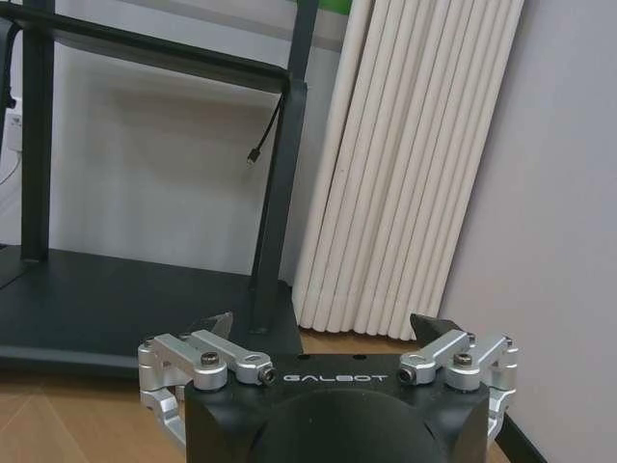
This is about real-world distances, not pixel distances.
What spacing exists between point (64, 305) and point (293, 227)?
0.550 meters

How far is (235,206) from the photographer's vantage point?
1.007 metres

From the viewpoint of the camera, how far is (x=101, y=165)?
37.34 inches

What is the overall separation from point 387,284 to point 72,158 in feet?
2.764

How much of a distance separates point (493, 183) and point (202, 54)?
677 mm

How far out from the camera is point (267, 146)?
3.188 feet

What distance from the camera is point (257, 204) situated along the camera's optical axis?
1.011 meters

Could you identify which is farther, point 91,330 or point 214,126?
point 214,126

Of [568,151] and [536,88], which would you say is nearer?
[568,151]

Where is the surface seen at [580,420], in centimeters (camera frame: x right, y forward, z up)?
(44.2, 59.8, -29.6)

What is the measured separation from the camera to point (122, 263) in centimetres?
94.2

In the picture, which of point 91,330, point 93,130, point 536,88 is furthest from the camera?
point 93,130

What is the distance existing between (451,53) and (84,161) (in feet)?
2.960

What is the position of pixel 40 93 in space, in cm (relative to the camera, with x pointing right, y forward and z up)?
(-53.5, 76.4, 28.8)

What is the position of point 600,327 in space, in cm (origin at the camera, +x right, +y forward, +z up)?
(46.5, 58.6, -14.6)

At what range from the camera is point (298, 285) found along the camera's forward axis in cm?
92.2

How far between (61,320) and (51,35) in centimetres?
52.1

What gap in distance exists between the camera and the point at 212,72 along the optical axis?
0.756 meters

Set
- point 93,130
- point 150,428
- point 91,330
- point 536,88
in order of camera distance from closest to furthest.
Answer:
point 150,428 < point 91,330 < point 536,88 < point 93,130

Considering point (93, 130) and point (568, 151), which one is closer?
point (568, 151)

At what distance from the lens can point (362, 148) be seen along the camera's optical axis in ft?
2.768

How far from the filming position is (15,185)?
3.094 feet

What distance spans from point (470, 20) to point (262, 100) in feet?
1.621
